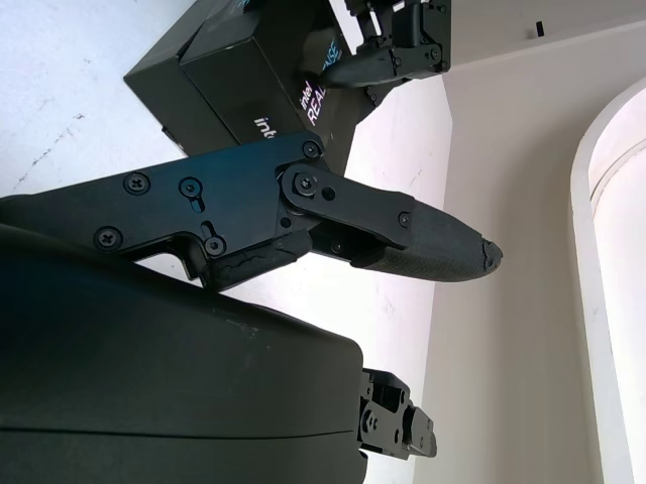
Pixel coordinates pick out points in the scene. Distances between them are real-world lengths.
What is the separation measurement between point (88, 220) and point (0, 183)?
0.118 meters

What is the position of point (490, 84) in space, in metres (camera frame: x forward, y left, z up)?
(0.983, -0.396, 0.397)

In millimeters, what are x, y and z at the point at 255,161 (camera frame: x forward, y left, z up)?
(82, 16, 17)

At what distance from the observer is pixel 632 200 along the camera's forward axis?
70.9 cm

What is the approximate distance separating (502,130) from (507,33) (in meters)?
0.363

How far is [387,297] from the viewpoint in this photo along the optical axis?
1.733ft

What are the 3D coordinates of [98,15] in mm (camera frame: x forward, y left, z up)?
(182, 108, 106)

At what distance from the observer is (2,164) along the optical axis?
0.147 metres

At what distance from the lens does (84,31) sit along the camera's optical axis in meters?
0.176

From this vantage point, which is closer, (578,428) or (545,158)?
(578,428)

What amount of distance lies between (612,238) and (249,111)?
724 millimetres

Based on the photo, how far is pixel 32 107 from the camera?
0.514 ft

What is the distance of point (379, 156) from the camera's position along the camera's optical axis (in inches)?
20.44

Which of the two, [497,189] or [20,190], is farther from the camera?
[497,189]

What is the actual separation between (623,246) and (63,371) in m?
0.824

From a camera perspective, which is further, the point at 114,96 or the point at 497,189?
the point at 497,189

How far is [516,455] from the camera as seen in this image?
1.946ft

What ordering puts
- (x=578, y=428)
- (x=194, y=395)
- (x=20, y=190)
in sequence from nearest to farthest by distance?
(x=194, y=395) < (x=20, y=190) < (x=578, y=428)

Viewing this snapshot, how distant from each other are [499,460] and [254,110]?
63.5cm

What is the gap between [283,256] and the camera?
0.273 feet

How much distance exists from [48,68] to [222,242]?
14.9cm

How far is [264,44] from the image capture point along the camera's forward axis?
6.90 inches

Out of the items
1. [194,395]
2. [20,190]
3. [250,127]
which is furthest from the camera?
[250,127]
